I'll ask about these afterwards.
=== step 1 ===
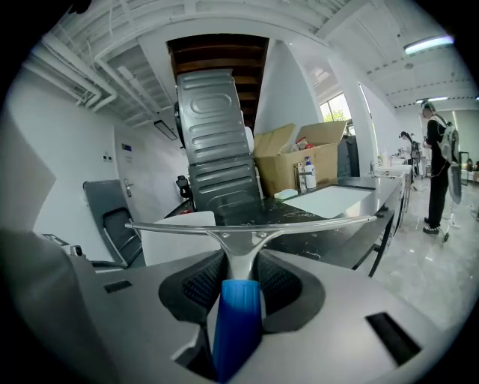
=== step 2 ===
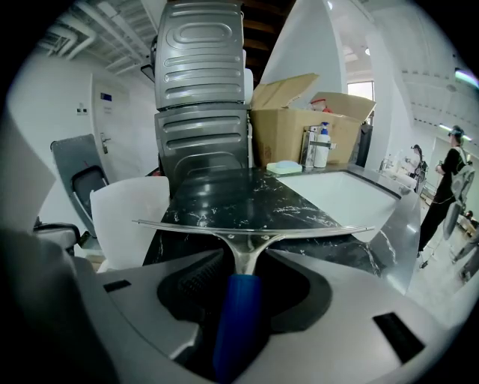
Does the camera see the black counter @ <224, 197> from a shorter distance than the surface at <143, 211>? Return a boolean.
True
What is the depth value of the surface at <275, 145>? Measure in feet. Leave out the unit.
1.8
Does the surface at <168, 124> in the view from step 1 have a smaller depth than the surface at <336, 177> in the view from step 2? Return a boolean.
False
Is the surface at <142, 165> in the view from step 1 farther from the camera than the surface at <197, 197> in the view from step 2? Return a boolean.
True
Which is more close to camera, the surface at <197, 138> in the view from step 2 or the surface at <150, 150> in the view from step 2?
surface at <197, 138> in the view from step 2
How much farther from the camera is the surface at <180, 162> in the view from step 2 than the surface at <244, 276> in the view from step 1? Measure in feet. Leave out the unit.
1.7
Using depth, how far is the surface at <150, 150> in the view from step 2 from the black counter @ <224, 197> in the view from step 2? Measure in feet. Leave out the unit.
10.9
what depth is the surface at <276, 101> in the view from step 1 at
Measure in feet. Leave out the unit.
4.8
